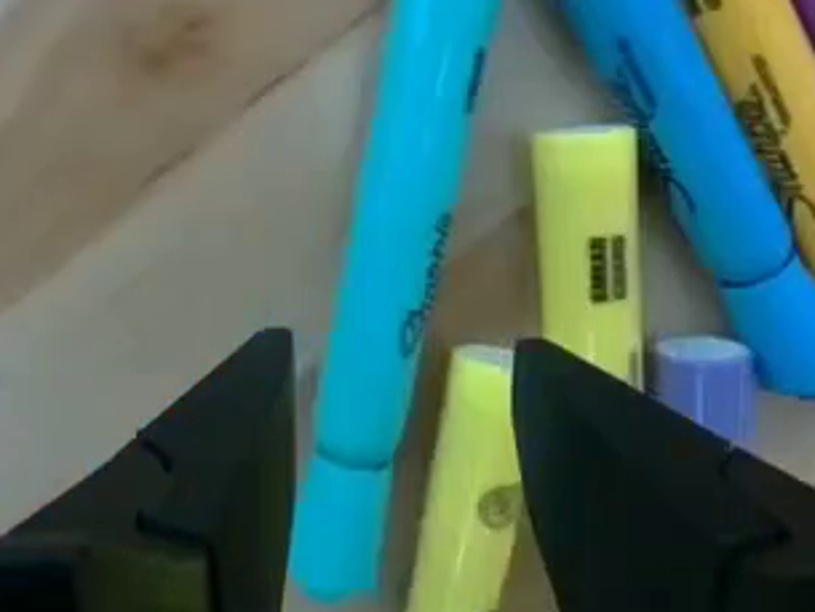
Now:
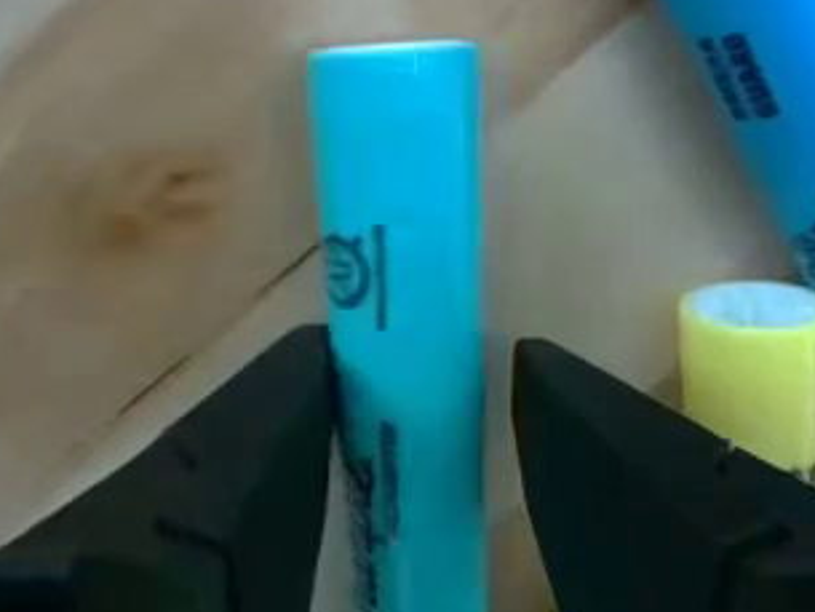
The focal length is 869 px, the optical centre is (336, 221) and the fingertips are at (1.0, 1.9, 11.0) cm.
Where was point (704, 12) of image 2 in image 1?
out of view
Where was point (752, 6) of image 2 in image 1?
out of view
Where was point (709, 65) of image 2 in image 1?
out of view
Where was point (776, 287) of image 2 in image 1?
[601, 124]
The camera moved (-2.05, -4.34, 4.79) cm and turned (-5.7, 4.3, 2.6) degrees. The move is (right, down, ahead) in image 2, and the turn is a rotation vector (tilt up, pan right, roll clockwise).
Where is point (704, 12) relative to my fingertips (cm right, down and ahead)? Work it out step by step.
In image 1: out of view, so can't triangulate
Depth ≈ 9.3 cm
Right of the camera = (x - centre x) × depth / focal length = (704 - 336) × 9.3 / 869 = 3.9 cm
Down from the camera = (y - centre y) × depth / focal length = (12 - 221) × 9.3 / 869 = -2.2 cm
From the fingertips = (right, down, depth) - fingertips = (3.9, -2.2, 9.3) - (1.0, 1.9, 11.0) = (2.9, -4.1, -1.7) cm
Between the fingers? no
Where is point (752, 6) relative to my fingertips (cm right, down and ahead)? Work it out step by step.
In image 1: out of view, so can't triangulate
Depth ≈ 9.1 cm
Right of the camera = (x - centre x) × depth / focal length = (752 - 336) × 9.1 / 869 = 4.4 cm
Down from the camera = (y - centre y) × depth / focal length = (6 - 221) × 9.1 / 869 = -2.3 cm
From the fingertips = (right, down, depth) - fingertips = (4.4, -2.3, 9.1) - (1.0, 1.9, 11.0) = (3.4, -4.2, -1.9) cm
Between the fingers? no
